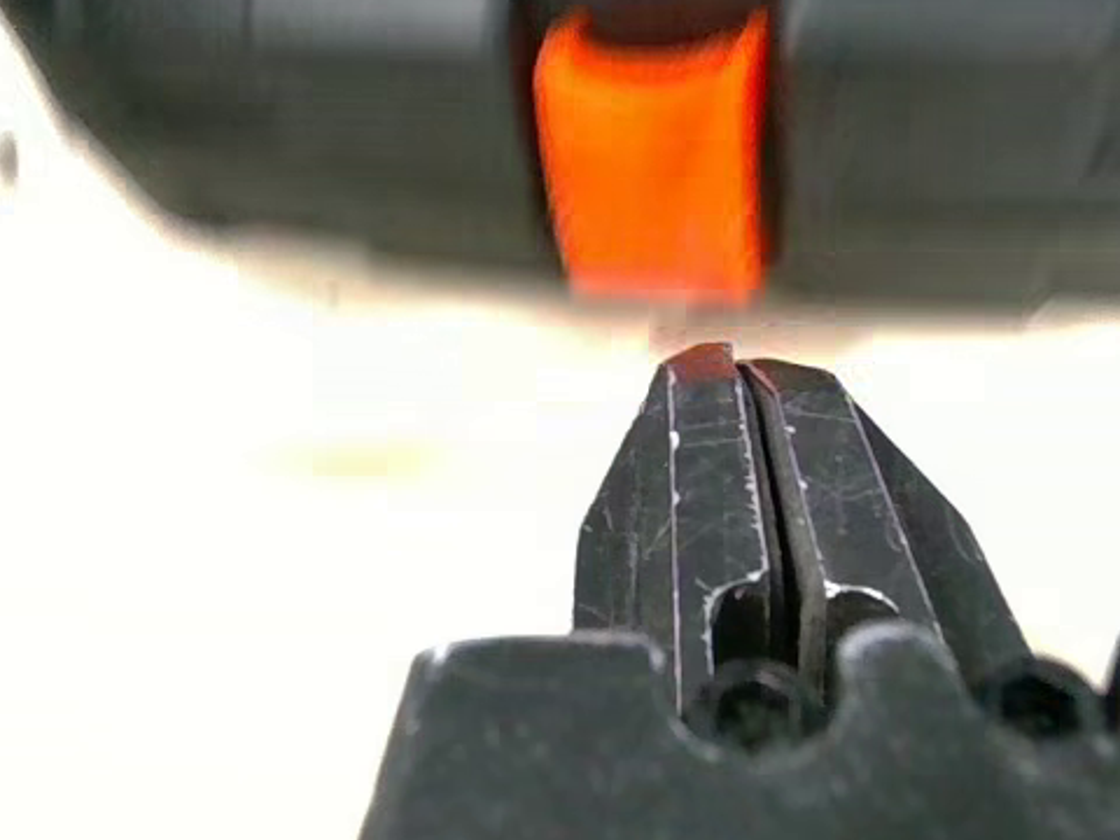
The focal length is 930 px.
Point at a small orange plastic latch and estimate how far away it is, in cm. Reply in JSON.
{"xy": [652, 131], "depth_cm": 12.0}
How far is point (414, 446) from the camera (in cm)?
15.0
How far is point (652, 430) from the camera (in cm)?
7.7
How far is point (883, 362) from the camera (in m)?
0.145
